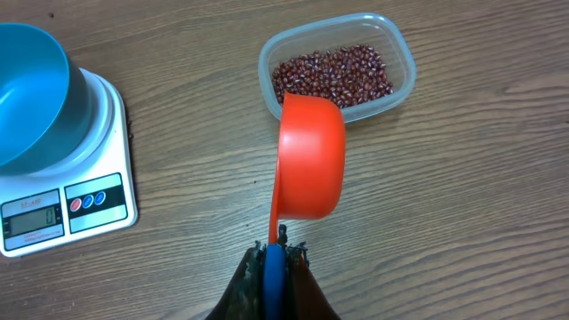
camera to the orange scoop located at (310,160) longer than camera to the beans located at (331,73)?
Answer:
No
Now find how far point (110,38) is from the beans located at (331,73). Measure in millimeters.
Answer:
~331 mm
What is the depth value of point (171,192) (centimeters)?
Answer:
~34.7 cm
